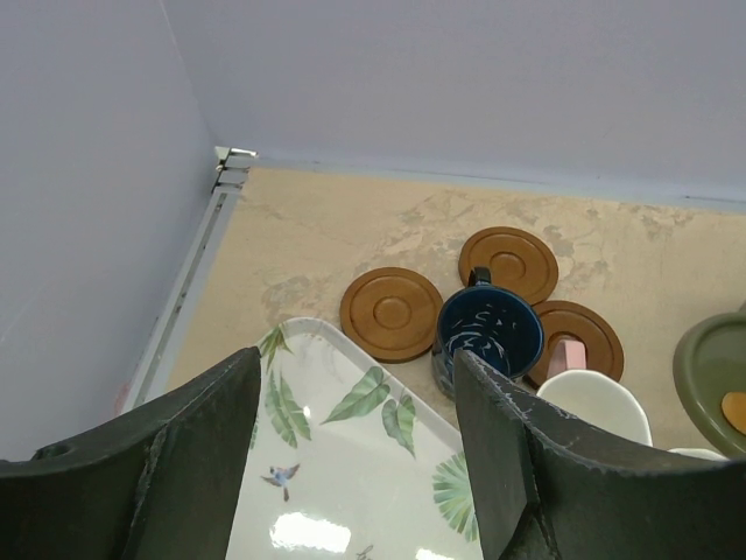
With respect to the leaf-patterned tray at (356, 475), the navy cup at (485, 320) is positioned to the right in the frame.
the on-screen vertical direction for getting the navy cup at (485, 320) to the leaf-patterned tray at (356, 475) is down
